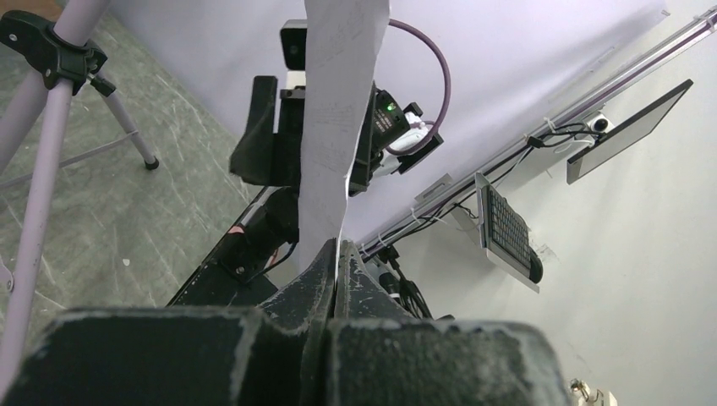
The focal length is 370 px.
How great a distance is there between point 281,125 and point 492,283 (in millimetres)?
1074

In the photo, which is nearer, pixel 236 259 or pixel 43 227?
pixel 43 227

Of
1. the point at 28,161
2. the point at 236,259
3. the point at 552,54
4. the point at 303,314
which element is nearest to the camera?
the point at 303,314

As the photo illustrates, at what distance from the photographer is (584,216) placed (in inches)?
42.27

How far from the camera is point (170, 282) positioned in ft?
1.598

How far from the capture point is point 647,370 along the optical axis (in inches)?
54.52

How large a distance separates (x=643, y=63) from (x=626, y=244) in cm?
62.9

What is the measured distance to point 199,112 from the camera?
2.537 ft

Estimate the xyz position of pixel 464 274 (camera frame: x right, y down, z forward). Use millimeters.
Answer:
(355, 229, 1209)

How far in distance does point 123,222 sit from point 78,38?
288 mm

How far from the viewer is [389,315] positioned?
0.249ft

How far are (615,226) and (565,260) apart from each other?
17.5 centimetres

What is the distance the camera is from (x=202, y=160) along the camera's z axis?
2.264ft

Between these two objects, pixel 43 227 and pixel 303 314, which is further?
pixel 43 227

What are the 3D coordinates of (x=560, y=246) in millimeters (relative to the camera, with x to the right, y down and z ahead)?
(631, 128, 1130)

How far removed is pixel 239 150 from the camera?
26.9 cm

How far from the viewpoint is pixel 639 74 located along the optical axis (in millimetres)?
713

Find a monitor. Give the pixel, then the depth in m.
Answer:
(630, 131), 0.643 m
